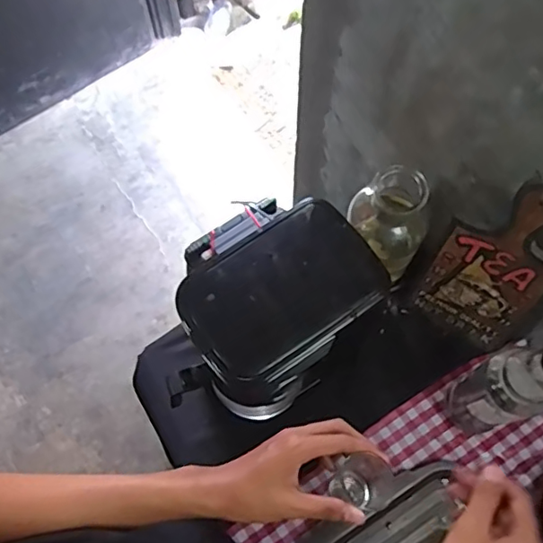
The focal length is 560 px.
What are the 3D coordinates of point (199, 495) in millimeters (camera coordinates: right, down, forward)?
(-59, 184, 452)

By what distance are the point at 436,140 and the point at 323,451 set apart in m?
0.46

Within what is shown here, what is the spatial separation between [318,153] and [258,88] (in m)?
1.22

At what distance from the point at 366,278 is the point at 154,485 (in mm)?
276

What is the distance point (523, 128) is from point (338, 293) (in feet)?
0.85

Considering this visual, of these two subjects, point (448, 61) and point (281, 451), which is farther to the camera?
point (448, 61)

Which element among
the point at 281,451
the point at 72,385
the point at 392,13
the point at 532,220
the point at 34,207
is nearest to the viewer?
the point at 281,451

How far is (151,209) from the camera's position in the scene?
173.4 cm

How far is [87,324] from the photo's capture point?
156.2cm

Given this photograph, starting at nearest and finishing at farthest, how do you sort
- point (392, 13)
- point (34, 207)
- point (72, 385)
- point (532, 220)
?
1. point (532, 220)
2. point (392, 13)
3. point (72, 385)
4. point (34, 207)

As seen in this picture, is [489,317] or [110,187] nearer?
[489,317]

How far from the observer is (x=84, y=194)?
1.73 metres

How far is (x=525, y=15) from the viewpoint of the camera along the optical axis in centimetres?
52.4

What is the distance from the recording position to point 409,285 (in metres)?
0.81

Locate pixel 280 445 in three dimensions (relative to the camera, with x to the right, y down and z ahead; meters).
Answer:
(0.007, 0.148, 0.471)

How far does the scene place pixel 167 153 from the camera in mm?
1812

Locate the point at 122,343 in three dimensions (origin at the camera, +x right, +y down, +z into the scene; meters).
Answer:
(-0.429, 0.207, 1.594)

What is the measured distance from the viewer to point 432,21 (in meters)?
0.63

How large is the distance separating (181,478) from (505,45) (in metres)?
0.51

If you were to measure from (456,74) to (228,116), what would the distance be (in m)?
1.50

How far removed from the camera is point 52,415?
147.5cm

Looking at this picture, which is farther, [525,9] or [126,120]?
[126,120]

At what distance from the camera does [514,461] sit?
2.407 feet
